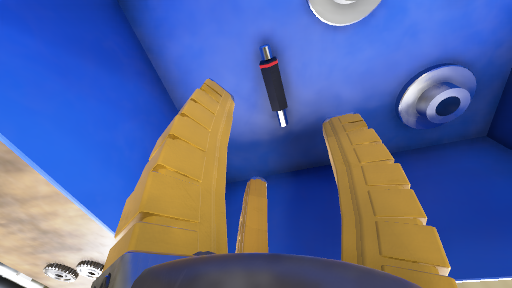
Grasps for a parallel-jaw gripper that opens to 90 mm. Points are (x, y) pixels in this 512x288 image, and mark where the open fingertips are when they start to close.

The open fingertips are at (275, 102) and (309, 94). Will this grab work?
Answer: No

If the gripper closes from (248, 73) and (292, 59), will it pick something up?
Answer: Yes

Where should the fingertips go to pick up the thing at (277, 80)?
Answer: [[258, 91], [292, 82]]

